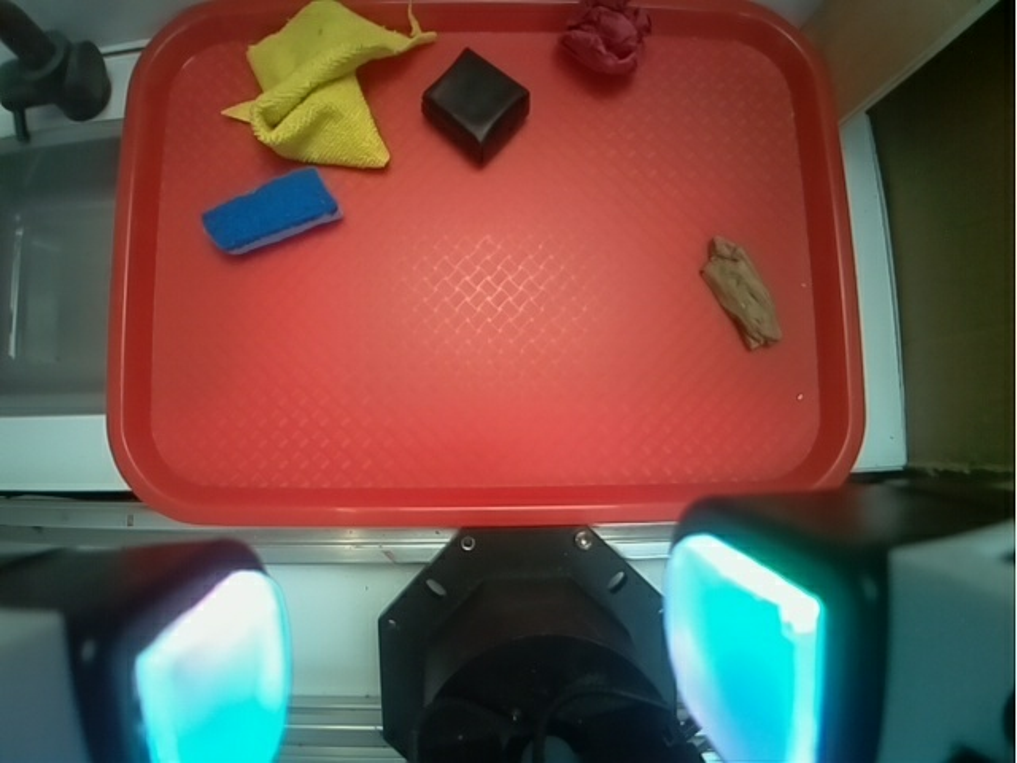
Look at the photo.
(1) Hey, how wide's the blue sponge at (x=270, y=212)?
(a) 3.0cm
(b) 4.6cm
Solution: (a) 3.0cm
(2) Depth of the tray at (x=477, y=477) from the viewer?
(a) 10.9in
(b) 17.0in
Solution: (a) 10.9in
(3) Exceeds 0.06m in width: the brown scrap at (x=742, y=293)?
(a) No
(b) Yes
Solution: (a) No
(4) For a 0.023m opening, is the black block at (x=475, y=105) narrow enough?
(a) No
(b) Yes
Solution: (a) No
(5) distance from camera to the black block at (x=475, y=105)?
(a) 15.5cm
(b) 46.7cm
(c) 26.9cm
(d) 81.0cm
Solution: (c) 26.9cm
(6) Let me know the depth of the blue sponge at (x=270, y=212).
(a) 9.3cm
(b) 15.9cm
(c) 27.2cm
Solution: (c) 27.2cm
